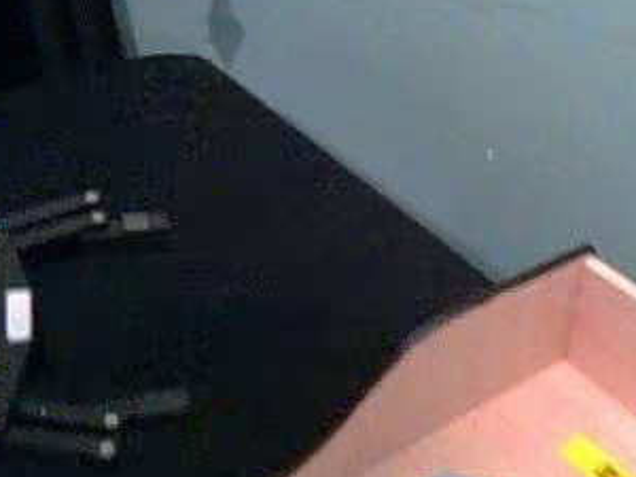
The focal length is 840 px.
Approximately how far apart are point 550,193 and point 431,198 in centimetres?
12.1

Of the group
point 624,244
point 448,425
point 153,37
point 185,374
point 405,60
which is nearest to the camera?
point 448,425

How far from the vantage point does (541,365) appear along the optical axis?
0.333 meters

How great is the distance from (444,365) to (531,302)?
4.1 centimetres

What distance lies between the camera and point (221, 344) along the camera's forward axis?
0.485 metres

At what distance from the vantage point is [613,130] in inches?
15.78

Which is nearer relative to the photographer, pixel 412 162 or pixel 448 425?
pixel 448 425

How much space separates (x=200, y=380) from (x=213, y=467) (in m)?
0.062

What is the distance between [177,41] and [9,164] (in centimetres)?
26.3

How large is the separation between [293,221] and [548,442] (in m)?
0.307

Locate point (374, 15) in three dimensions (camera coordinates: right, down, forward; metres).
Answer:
(0.038, -0.143, 0.548)

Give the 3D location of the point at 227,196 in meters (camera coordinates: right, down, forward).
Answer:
(-0.063, -0.029, 0.612)

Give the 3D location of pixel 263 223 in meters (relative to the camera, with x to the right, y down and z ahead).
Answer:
(-0.035, -0.009, 0.581)

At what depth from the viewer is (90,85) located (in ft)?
2.494

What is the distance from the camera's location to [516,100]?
456mm

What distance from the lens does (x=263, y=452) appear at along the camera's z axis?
1.373ft

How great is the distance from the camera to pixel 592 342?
0.320 metres

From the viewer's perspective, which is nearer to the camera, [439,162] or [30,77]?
[439,162]

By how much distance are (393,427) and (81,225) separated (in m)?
0.142

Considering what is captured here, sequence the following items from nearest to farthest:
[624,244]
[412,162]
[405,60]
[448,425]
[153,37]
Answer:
[448,425] → [624,244] → [405,60] → [412,162] → [153,37]

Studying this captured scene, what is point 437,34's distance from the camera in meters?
0.498

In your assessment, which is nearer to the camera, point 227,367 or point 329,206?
point 227,367

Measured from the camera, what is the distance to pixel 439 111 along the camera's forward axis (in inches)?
20.55
